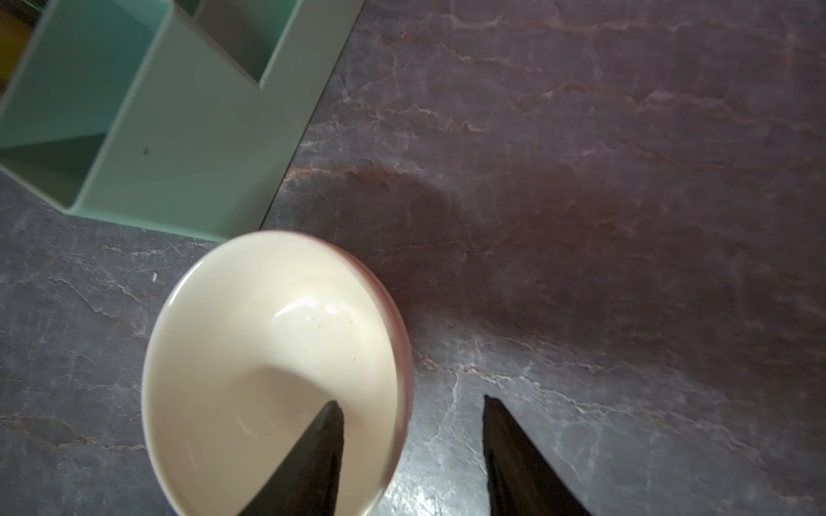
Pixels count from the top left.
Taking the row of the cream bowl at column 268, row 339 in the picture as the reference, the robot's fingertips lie below it.
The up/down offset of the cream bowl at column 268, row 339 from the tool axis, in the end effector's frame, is 3 centimeters down.
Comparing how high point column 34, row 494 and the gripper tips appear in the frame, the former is lower.
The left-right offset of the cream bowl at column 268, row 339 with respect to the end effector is 8 centimeters left.
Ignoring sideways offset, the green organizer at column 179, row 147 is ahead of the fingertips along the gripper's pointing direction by 7 centimeters.
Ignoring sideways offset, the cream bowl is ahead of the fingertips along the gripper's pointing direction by 6 centimeters.
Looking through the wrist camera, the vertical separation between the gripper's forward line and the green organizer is 7 centimeters up.
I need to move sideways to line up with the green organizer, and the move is 10 centimeters left.
